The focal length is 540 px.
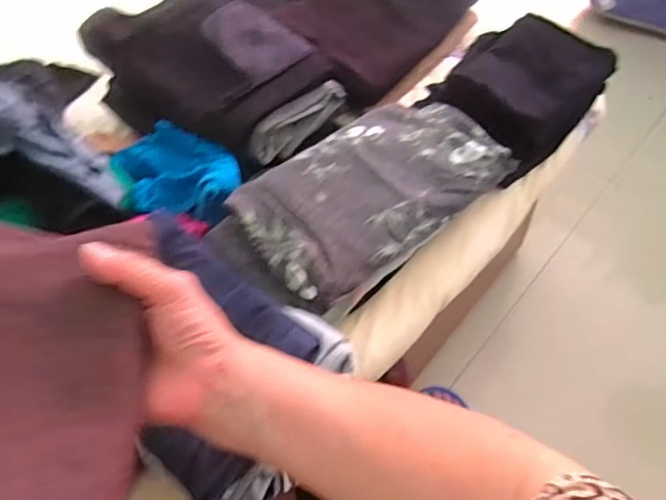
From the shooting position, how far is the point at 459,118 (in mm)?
688

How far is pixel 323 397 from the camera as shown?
345 millimetres

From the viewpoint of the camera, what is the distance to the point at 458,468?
0.324 m

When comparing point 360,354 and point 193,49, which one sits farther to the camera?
point 193,49

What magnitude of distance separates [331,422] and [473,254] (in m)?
0.387

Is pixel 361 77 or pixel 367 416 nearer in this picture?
pixel 367 416

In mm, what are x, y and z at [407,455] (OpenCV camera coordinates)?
(47, 125, 330)

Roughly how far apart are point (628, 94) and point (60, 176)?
185.5cm

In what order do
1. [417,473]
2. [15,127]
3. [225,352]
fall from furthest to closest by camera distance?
[15,127] → [225,352] → [417,473]

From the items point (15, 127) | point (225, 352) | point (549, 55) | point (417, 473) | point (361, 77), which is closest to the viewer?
point (417, 473)

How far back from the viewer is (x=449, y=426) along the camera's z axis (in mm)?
336

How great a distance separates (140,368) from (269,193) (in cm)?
29.4

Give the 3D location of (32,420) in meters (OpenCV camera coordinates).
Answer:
(-0.161, 0.093, 0.316)

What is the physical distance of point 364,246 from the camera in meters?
0.577

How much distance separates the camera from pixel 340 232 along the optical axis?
0.580 meters

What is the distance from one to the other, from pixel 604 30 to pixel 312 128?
154.4 centimetres

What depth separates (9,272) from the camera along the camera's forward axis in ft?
1.162

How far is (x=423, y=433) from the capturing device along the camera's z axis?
0.332 meters

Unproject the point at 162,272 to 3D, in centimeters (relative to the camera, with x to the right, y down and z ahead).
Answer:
(-10.8, 1.4, 36.6)

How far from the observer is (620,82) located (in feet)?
5.966

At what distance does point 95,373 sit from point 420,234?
0.365 metres

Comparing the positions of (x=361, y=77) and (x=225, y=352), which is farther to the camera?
(x=361, y=77)

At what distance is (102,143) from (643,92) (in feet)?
5.759
